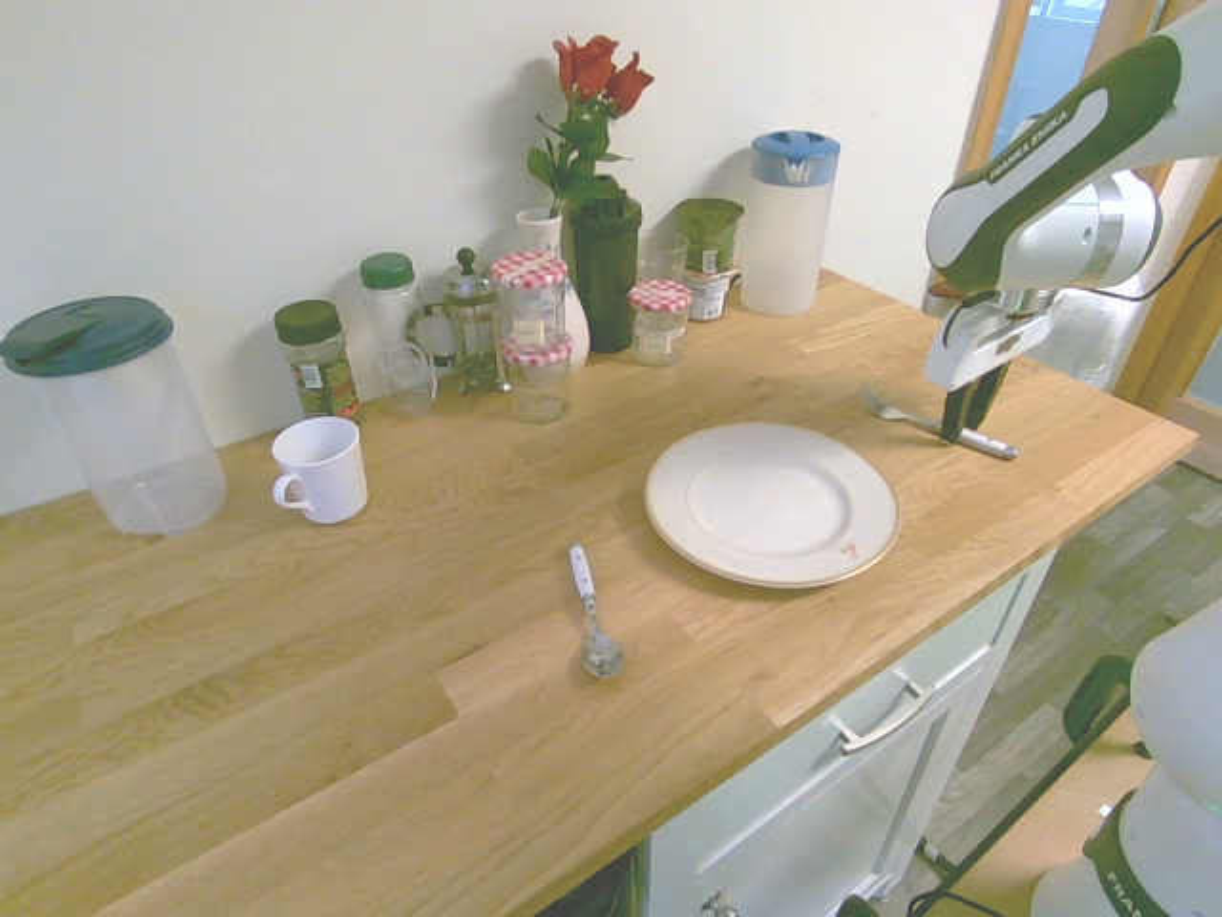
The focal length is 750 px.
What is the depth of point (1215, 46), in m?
0.424
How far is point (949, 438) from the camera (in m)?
0.857
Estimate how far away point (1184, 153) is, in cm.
46.6
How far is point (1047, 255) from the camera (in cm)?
60.7
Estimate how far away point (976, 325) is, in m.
0.727
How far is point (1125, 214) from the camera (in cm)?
59.6
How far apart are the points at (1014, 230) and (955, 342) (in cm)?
17.0
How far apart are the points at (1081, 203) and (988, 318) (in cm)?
15.3
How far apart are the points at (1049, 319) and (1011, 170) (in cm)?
33.2
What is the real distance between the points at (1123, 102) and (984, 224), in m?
0.134
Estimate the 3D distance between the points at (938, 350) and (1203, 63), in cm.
34.2
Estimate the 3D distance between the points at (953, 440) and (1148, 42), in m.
0.468
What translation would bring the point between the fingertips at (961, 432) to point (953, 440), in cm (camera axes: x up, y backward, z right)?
-0.9, 2.2, -1.9
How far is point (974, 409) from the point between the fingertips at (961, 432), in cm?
3.1
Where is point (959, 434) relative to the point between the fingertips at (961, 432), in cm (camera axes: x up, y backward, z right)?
-0.3, 3.0, -1.6
